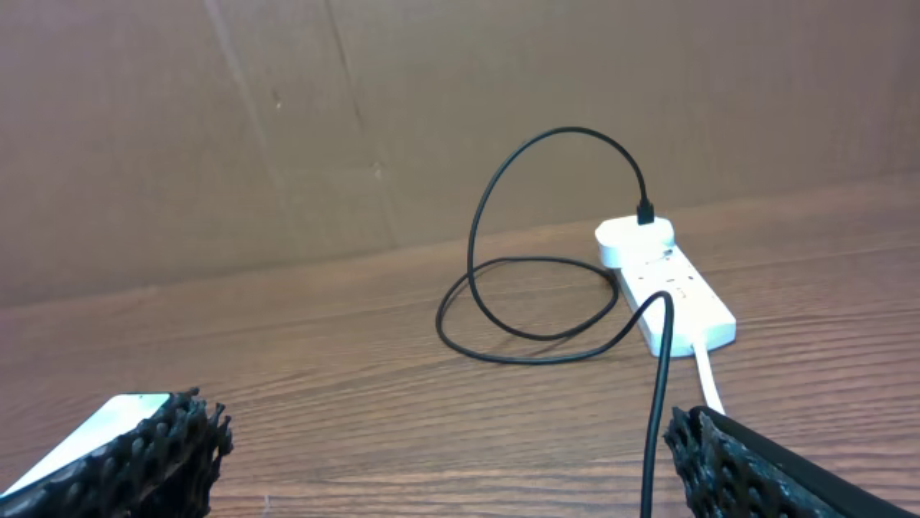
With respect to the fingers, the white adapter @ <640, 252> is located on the right.
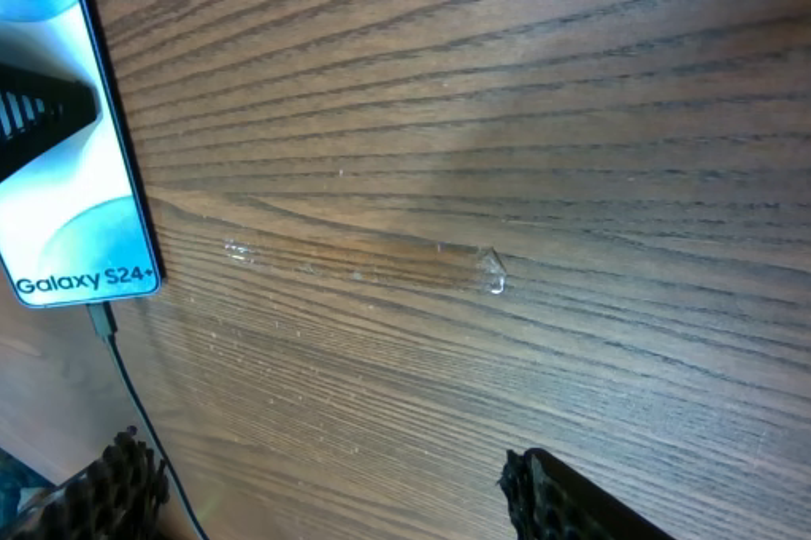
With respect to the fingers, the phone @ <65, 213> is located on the left.
